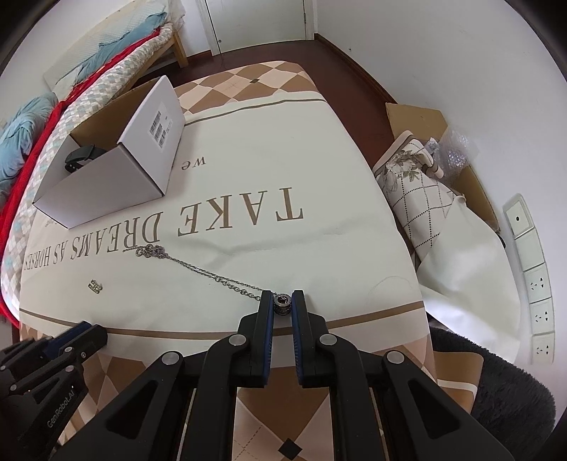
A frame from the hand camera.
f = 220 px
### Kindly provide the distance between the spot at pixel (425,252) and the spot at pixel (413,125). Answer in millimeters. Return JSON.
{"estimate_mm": 374}

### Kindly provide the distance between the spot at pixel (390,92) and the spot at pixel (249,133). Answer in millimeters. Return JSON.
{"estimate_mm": 998}

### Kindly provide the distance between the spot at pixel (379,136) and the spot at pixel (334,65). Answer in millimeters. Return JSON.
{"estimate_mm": 801}

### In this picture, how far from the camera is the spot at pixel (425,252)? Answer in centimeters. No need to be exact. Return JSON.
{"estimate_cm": 40}

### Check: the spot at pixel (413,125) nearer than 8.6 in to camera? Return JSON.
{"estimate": false}

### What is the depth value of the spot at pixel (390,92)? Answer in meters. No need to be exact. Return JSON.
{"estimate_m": 0.77}

